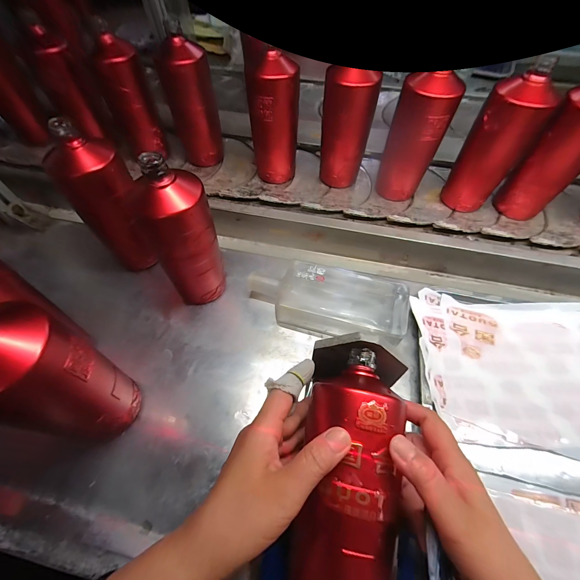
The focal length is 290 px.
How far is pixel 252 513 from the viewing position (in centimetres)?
17.9

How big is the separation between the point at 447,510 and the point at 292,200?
47.5 cm

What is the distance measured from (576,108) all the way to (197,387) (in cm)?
62.5

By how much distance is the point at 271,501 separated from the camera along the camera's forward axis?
18.3 cm

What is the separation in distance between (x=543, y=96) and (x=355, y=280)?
34.2 cm

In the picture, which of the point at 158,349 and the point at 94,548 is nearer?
the point at 94,548

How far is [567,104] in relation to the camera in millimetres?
394

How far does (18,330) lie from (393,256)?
0.49 meters

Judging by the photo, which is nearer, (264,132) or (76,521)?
(76,521)

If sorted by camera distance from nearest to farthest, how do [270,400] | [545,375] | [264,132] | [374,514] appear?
[374,514], [270,400], [545,375], [264,132]

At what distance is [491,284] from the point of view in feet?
1.65

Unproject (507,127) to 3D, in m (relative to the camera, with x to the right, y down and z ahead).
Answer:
(0.308, -0.230, 0.406)

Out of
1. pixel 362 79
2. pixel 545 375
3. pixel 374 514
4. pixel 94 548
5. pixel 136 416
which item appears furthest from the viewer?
pixel 362 79

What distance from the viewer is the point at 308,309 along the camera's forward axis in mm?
390

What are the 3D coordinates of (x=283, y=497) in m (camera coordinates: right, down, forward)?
(-0.004, 0.133, 0.184)

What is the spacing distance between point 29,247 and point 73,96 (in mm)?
303

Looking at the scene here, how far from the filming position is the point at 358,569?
195 mm

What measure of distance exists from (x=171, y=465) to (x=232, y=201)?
16.80 inches

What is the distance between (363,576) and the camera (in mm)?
193

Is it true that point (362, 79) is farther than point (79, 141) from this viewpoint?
Yes

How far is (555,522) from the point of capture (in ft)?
0.96

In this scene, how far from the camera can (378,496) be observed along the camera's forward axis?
201 millimetres

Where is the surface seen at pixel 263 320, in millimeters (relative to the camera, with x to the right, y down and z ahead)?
(-40, 46, 431)
